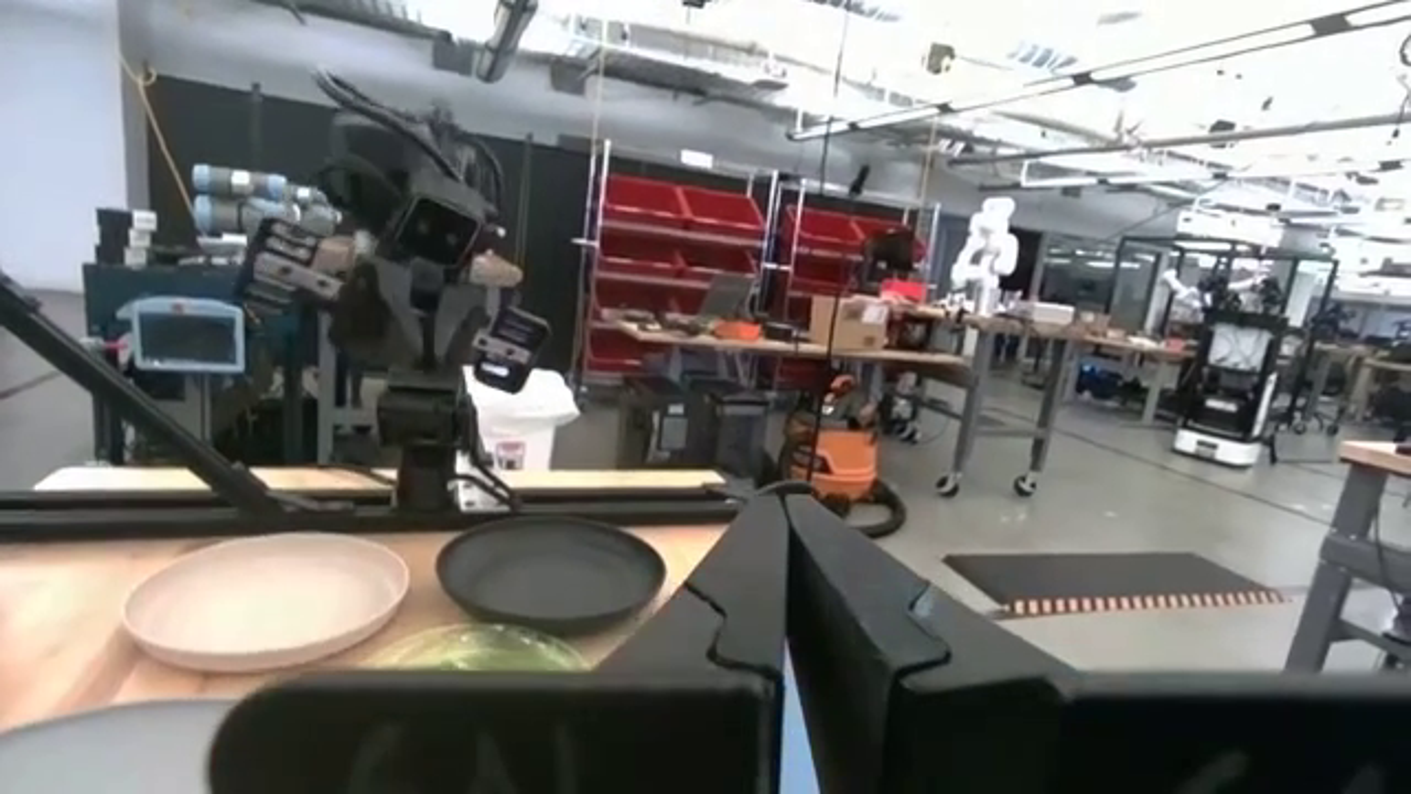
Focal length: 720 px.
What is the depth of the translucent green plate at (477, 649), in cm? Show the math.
Physical size ≈ 13.1 cm
Edges: (384, 648), (574, 648)
Apparent size = 574 - 384 = 190 px
Depth = focal length * physical size / apparent size = 720 * 13.1 / 190 = 49.6 cm
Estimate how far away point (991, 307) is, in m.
3.64
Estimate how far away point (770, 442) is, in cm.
353.0
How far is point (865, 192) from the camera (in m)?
5.42
